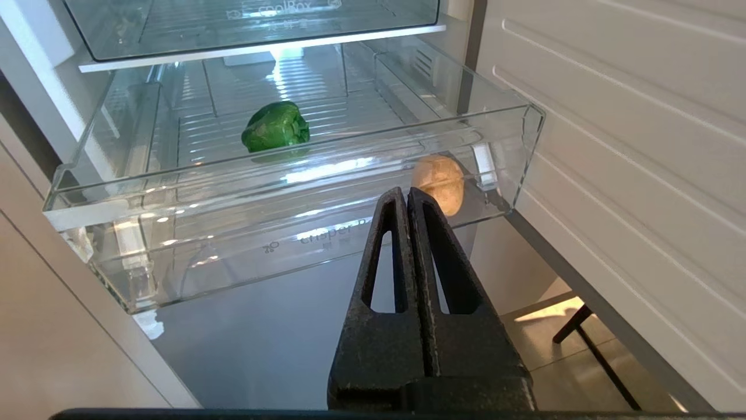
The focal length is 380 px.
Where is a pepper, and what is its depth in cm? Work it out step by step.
Pixel: (275, 127)
Opposite edges: (243, 131), (305, 119)
Size in the image = √((305 − 243)² + (131 − 119)²) = 63 px
Physical size ≈ 8.5 cm
Depth = focal length × physical size / size in the image = 380 × 8.5 / 63 = 51.3 cm
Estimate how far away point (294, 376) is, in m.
0.854
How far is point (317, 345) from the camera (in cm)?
80.4
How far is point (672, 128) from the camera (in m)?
0.296
